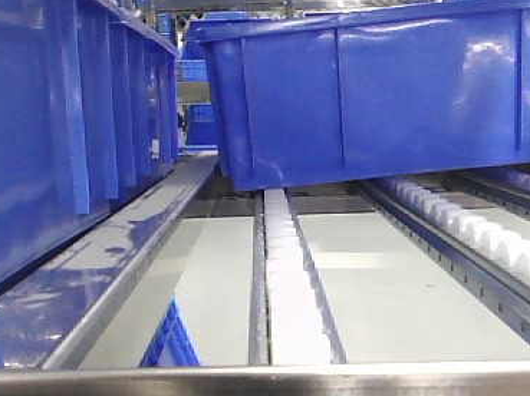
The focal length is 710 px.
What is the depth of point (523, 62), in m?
0.74
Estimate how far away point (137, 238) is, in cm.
34.0
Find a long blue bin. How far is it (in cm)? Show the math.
Position in the image: (494, 81)
Edges: (424, 5), (439, 170)
Apparent span = √((439 - 424)² + (170 - 5)²) = 166 px
Real span ≈ 16.7 cm
Depth = focal length × real span / apparent span = 710 × 16.7 / 166 = 71.4 cm
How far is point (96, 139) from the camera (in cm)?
52.6
